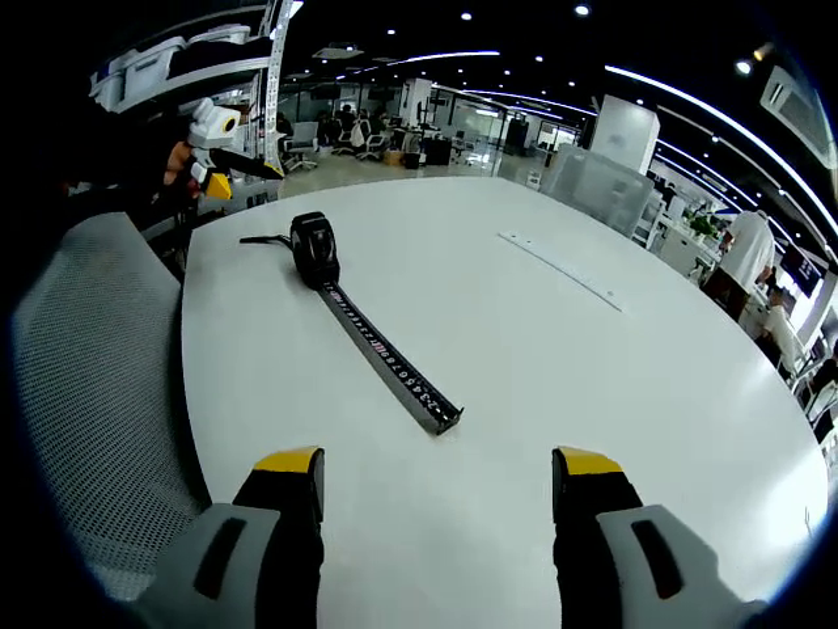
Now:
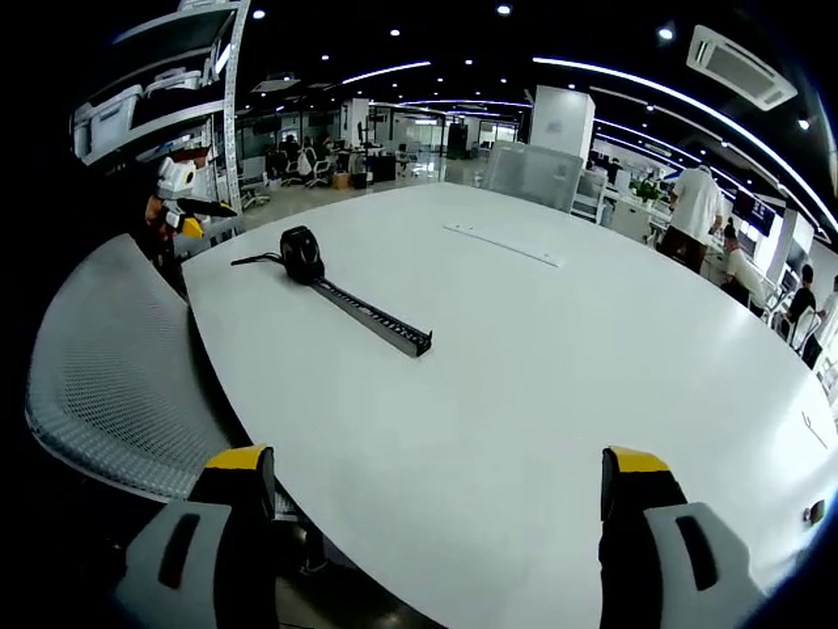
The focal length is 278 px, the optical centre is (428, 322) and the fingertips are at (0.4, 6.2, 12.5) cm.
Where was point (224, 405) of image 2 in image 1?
[184, 426]
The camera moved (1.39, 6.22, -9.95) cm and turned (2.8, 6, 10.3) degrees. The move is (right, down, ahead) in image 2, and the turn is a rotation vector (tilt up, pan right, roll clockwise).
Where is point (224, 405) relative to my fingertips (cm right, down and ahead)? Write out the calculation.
Same point in image 1: (184, 426)
Lens distortion: too large to triangulate
Depth ~ 24.0 cm
Right of the camera ~ -22.8 cm
Down from the camera ~ 9.3 cm
From the fingertips = (right, down, depth) - fingertips = (-22.8, 9.3, 24.0) - (0.4, 6.2, 12.5) = (-23.2, 3.1, 11.5) cm
Between the fingers? no
